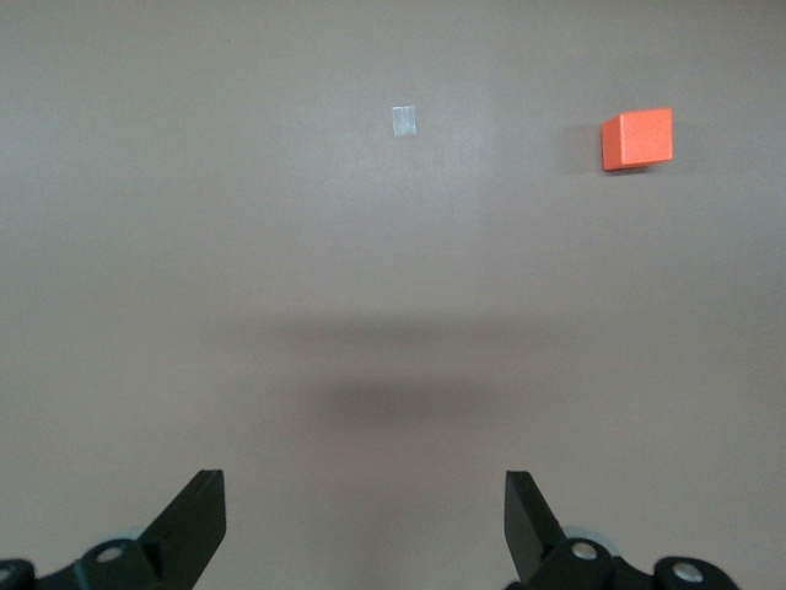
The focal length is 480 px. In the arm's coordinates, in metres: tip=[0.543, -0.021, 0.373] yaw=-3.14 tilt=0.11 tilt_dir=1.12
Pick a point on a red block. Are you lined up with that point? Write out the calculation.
Red block: pixel (636, 138)
Going straight down, the gripper lands at: (403, 293)
Gap right in the image ≈ 0.231 m
Gap up in the image ≈ 0.157 m
Image right, in the arm's axes = (cos(yaw), sin(yaw)) = (cos(-3.14), sin(-3.14)) = (-1.000, -0.002)
Image up, in the arm's axes = (-sin(yaw), cos(yaw)) = (0.002, -1.000)
Move = gap right * image right + gap up * image up = 0.231 * (-1.000, -0.002) + 0.157 * (0.002, -1.000) = (-0.231, -0.157) m
Goal = tip + move = (0.543, -0.021) + (-0.231, -0.157) = (0.312, -0.178) m
Distance to move = sqrt((-0.231)^2 + (-0.157)^2) = 0.279 m
Lined up (within 0.02 m)? 0.279 >= 0.02, so no
